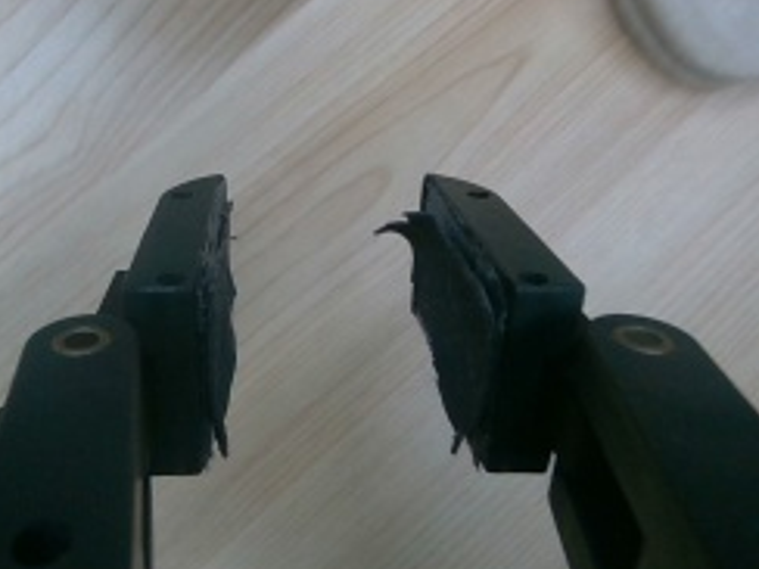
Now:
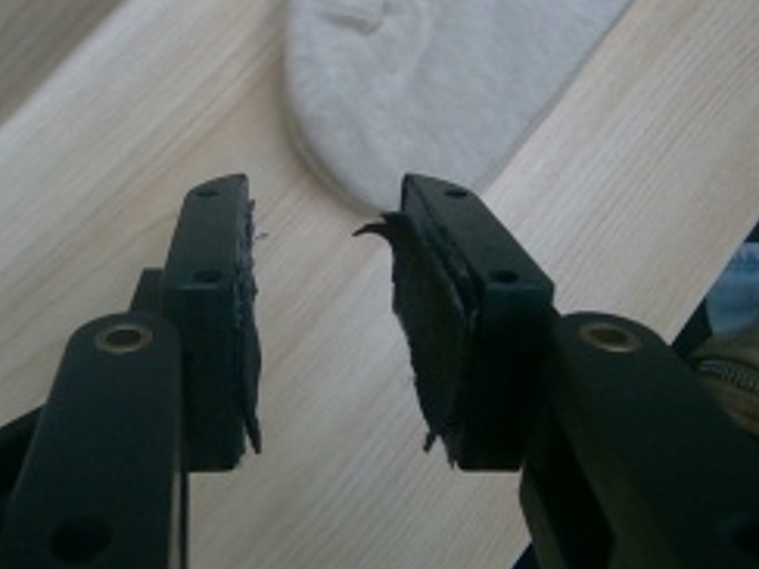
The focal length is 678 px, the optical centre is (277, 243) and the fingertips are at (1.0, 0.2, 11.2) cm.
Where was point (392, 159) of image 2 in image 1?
[720, 25]
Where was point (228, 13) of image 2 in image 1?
out of view
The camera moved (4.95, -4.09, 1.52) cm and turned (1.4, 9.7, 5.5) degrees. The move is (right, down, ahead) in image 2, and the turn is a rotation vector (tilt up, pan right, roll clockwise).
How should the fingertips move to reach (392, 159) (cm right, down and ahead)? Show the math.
Same point in image 1: (720, 25)
Lens distortion: small
Corrected for the turn = (720, 25) rotated by (-1.4, -9.7, -5.5) degrees = (550, 28)
Shift in x = 550 − 392 = 158 px
Pixels from centre = 550 − 277 = 273 px
Depth = (focal length × move right − pixels from centre × move ahead) ÷ shift = (678 × 4.95 − 273 × 1.52) ÷ 158 = (3356.1 − 414.96) ÷ 158 = 2941.14 ÷ 158 = 18.6 cm
Right of the camera = (x − centre x) × depth ÷ focal length = (392 − 277) × 18.6 ÷ 678 = 3.2 cm
Down from the camera = (y − centre y) × depth ÷ focal length = (159 − 243) × 18.6 ÷ 678 = -2.3 cm
Offset = (right, down, depth) − fingertips = (3.2, -2.3, 18.6) − (1.0, 0.2, 11.2) = (2.2, -2.5, 7.4) cm
Is that point where the fingertips would close? no
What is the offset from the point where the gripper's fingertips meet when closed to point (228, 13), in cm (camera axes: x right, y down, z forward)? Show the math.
Same point in image 1: out of view, so can't triangulate
Depth ≈ 17.8 cm
Right of the camera = (x − centre x) × depth ÷ focal length = (228 − 277) × 17.8 ÷ 678 = -1.3 cm
Down from the camera = (y − centre y) × depth ÷ focal length = (13 − 243) × 17.8 ÷ 678 = -6.0 cm
Offset = (right, down, depth) − fingertips = (-1.3, -6.0, 17.8) − (1.0, 0.2, 11.2) = (-2.3, -6.2, 6.6) cm
Is that point where the fingertips would close? no
